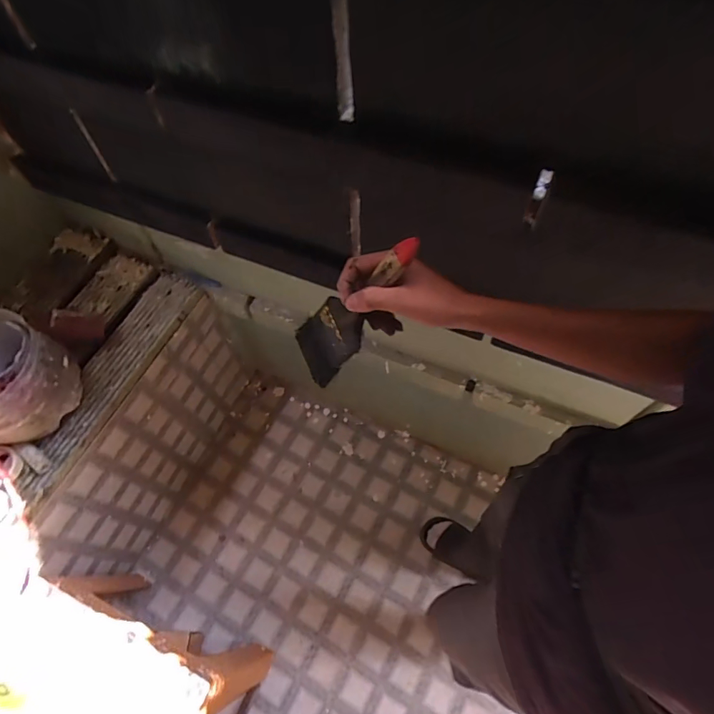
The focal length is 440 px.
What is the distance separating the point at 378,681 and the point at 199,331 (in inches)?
42.40

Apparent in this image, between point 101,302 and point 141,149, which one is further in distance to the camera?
point 101,302

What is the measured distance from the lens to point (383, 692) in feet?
3.88

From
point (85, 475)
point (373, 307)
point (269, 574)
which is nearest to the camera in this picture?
point (373, 307)

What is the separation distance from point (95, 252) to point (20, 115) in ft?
1.13

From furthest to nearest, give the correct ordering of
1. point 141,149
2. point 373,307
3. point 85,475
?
point 85,475, point 141,149, point 373,307

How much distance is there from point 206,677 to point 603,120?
1131 millimetres

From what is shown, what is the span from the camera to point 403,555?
1.36 metres

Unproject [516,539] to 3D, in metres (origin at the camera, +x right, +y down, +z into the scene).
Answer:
(0.183, 0.209, 0.506)

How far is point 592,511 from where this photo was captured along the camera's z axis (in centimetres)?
37.6

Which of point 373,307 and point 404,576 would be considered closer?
point 373,307

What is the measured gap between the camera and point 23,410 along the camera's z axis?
0.88 metres

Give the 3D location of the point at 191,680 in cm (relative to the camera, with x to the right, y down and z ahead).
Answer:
(-32.1, 62.6, 85.5)

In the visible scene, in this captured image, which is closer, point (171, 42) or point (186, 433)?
point (171, 42)

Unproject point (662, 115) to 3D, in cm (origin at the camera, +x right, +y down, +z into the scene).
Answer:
(35.3, -27.9, 51.0)

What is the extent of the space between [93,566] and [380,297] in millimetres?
1183

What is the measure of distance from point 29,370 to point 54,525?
1.205 feet

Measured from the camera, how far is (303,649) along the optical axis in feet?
4.05

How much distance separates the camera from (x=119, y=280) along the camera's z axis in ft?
3.91

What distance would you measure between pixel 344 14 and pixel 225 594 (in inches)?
55.45

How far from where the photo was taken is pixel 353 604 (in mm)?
1284

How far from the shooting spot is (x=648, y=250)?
58.1cm

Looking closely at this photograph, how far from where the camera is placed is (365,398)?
4.875 ft
